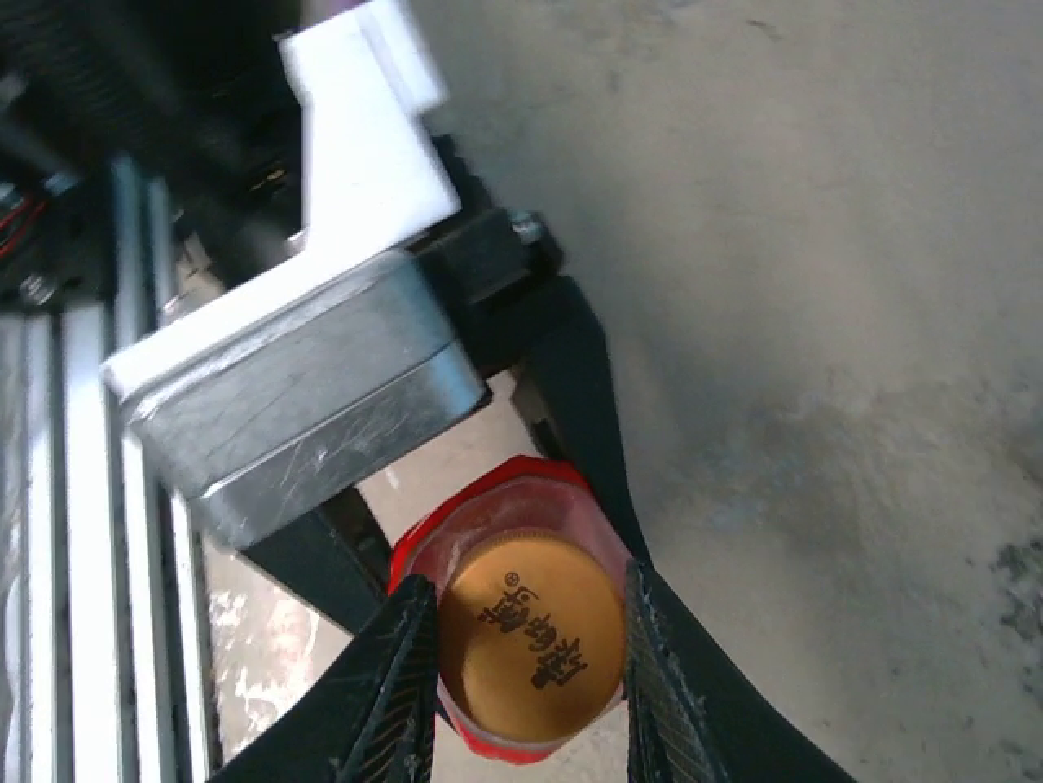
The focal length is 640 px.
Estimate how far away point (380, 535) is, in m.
0.179
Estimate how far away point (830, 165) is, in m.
0.365
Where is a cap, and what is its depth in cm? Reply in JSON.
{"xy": [530, 610], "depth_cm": 8.7}
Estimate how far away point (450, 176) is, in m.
0.092
